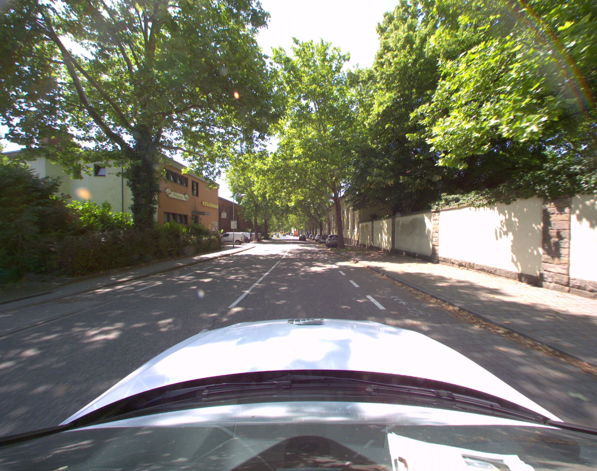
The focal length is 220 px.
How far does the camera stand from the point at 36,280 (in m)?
7.47

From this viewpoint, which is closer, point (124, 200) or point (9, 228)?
point (9, 228)

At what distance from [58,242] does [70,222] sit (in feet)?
12.6

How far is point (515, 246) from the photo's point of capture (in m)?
6.62

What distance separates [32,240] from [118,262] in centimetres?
245

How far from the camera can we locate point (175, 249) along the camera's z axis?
1302cm

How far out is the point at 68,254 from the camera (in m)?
7.33

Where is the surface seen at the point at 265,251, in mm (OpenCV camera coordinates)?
(-3305, 1589, 20126)

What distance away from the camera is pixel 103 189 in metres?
16.6

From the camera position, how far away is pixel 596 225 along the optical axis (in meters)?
4.71

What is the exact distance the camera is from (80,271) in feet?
24.4

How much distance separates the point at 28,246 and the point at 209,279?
6.14 metres

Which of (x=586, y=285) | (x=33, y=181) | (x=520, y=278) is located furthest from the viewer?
(x=33, y=181)

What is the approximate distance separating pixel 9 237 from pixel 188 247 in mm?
7422

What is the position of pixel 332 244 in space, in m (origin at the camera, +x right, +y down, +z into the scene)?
(3.59, 1.29, 27.22)

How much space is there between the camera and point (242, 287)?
6459 mm

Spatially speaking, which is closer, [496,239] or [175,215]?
[496,239]

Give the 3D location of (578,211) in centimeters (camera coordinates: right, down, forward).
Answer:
(621, -51, 502)

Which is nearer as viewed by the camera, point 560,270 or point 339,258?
point 560,270

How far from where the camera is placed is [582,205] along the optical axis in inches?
195

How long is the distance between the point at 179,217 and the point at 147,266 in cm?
1123

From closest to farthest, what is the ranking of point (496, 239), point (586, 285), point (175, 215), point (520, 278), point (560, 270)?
point (586, 285)
point (560, 270)
point (520, 278)
point (496, 239)
point (175, 215)

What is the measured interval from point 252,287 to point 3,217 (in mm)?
9431
